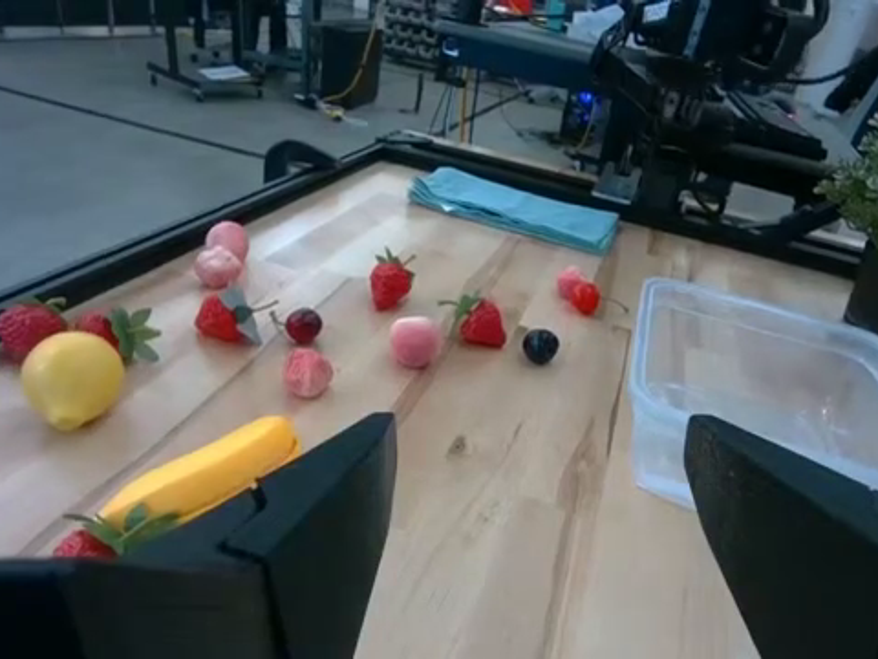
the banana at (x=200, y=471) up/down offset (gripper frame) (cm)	down 9
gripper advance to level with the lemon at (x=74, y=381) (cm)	18
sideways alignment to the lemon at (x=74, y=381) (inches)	left 9
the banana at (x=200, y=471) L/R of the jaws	left
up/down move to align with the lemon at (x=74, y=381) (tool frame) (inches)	down 3
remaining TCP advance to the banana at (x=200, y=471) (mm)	124
